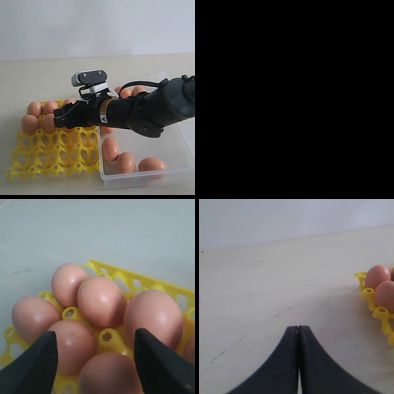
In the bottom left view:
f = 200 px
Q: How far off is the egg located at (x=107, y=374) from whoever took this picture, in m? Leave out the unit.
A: 0.12
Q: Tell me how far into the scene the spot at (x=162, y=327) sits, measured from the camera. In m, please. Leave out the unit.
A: 0.13
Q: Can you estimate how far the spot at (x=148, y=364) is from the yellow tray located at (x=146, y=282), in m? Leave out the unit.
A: 0.11
